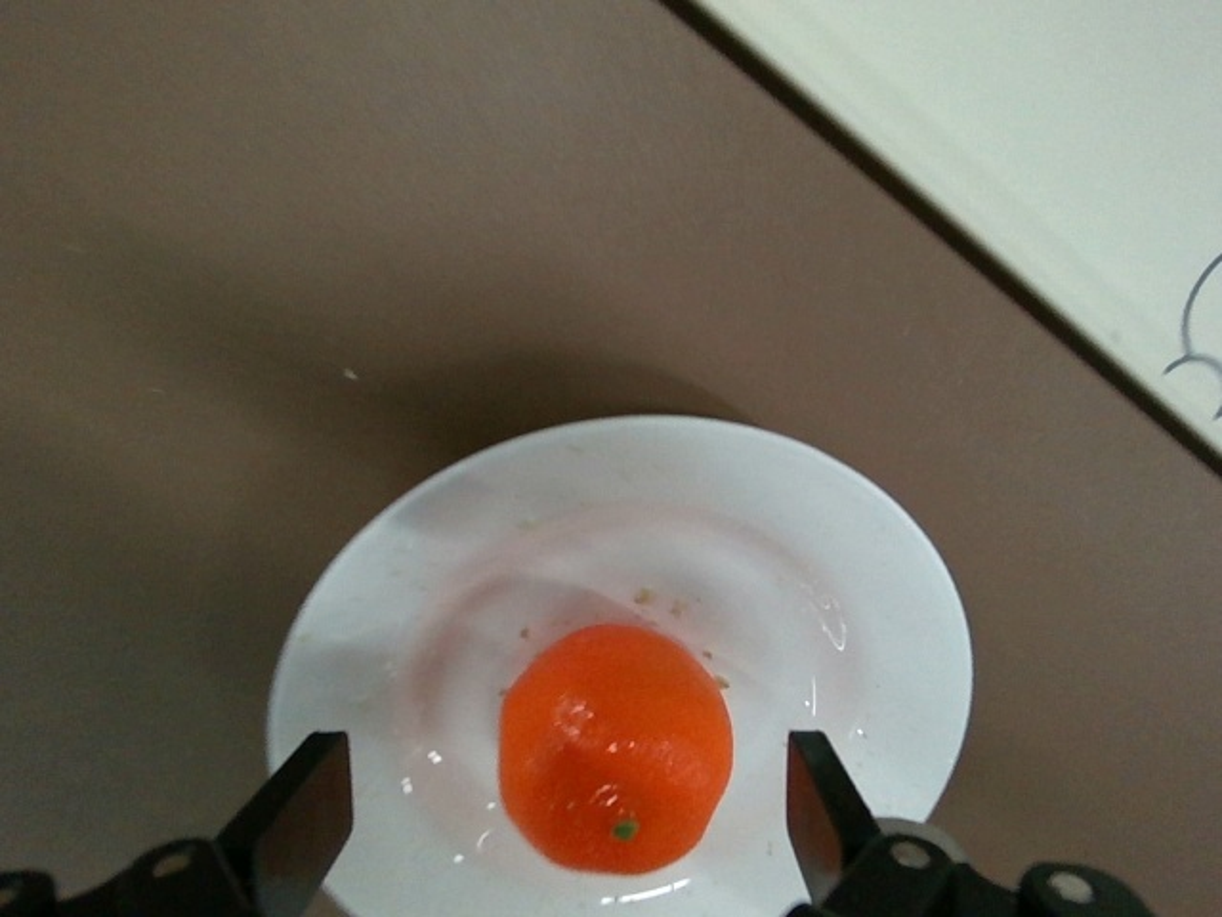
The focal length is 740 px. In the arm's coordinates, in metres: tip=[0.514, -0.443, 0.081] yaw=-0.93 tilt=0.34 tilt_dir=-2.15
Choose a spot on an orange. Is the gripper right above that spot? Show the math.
Orange: at (615, 747)
Going straight down, the gripper lands at: (554, 568)
Error right in the image ≈ 0.013 m
Error up in the image ≈ -0.023 m
Image right, in the arm's axes = (cos(yaw), sin(yaw)) = (cos(-0.93), sin(-0.93)) = (0.598, -0.802)
Image up, in the arm's axes = (-sin(yaw), cos(yaw)) = (0.802, 0.598)
Move = error right × image right + error up × image up = 0.013 × (0.598, -0.802) + (-0.023) × (0.802, 0.598) = (-0.011, -0.024) m
New position = tip + move = (0.514, -0.443) + (-0.011, -0.024) = (0.503, -0.467) m
Distance to move = √((-0.011)² + (-0.024)²) = 0.026 m
Lined up (within 0.02 m)? 0.026 ≥ 0.02, so no
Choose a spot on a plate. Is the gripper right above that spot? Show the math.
Plate: at (384, 554)
Going straight down, the gripper lands at: (554, 568)
Error right in the image ≈ -0.047 m
Error up in the image ≈ 0.017 m
Image right, in the arm's axes = (cos(yaw), sin(yaw)) = (cos(-0.93), sin(-0.93)) = (0.598, -0.802)
Image up, in the arm's axes = (-sin(yaw), cos(yaw)) = (0.802, 0.598)
Move = error right × image right + error up × image up = -0.047 × (0.598, -0.802) + 0.017 × (0.802, 0.598) = (-0.014, 0.048) m
New position = tip + move = (0.514, -0.443) + (-0.014, 0.048) = (0.500, -0.395) m
Distance to move = √((-0.014)² + 0.048²) = 0.050 m
Lined up (within 0.02 m)? 0.050 ≥ 0.02, so no
